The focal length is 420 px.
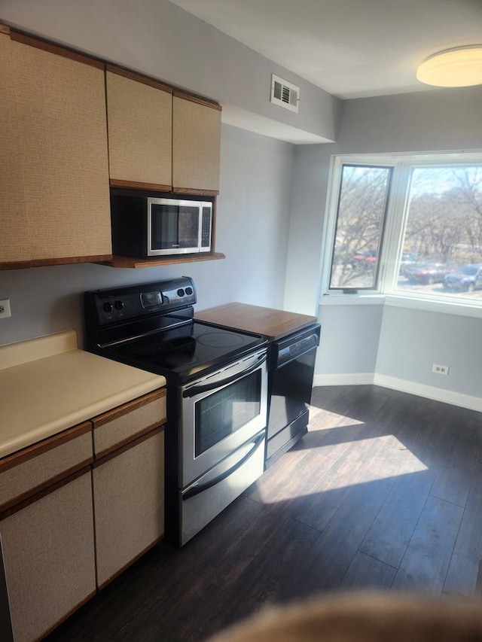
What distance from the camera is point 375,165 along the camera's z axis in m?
3.67

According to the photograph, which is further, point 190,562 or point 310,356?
point 310,356

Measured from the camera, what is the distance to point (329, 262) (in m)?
3.80

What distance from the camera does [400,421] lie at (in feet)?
11.0

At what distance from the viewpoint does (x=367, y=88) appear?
2949mm

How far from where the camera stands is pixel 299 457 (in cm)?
281

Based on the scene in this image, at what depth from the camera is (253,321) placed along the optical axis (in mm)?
2740

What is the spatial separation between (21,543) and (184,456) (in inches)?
27.6

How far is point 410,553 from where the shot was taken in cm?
206

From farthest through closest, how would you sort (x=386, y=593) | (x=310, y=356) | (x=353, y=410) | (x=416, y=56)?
(x=353, y=410) > (x=310, y=356) > (x=416, y=56) > (x=386, y=593)

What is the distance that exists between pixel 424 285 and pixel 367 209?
0.87 meters

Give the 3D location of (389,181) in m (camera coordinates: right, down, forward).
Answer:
(1.33, -1.25, 3.73)

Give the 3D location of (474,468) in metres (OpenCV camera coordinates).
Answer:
(1.56, 0.98, 2.78)

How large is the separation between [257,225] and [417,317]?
66.8 inches

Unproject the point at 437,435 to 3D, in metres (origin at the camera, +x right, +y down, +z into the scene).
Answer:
(1.50, 0.87, 3.17)

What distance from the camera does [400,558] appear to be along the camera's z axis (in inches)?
80.1

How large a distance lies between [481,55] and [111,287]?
7.20 feet

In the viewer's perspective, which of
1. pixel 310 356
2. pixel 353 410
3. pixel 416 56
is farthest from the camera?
pixel 353 410

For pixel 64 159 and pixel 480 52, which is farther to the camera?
pixel 480 52

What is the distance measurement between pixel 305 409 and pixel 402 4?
7.56ft

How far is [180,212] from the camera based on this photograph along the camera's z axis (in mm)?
2121

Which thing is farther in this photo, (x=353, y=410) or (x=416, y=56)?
(x=353, y=410)

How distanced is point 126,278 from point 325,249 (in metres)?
2.03
